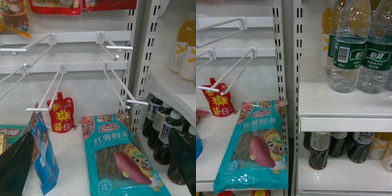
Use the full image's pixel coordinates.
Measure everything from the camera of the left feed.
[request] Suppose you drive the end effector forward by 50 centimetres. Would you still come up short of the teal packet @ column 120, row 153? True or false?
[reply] false
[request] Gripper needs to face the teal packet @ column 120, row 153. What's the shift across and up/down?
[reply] right 10.3 centimetres, then down 32.5 centimetres
